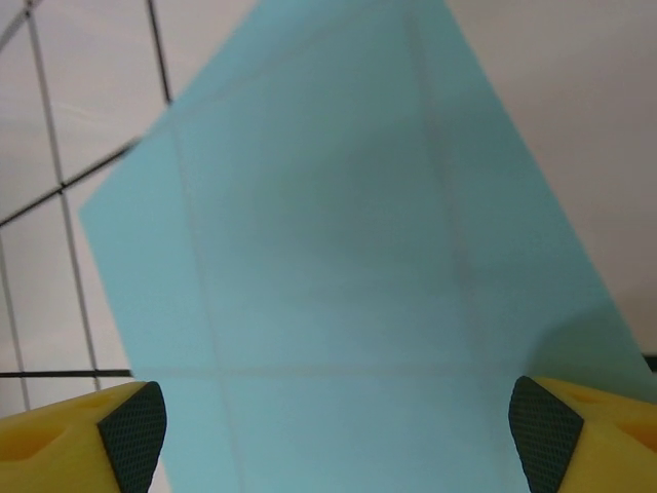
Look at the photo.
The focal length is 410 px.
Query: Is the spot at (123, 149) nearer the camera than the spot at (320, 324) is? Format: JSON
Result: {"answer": false}
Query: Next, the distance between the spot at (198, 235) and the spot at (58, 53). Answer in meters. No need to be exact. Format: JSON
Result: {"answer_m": 0.14}
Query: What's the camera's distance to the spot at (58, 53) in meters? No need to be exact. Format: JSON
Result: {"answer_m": 0.20}
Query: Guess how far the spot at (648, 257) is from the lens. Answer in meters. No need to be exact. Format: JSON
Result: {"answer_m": 0.08}
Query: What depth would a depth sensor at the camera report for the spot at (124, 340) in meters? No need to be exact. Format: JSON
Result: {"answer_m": 0.19}
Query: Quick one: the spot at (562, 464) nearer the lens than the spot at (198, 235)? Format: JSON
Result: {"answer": true}
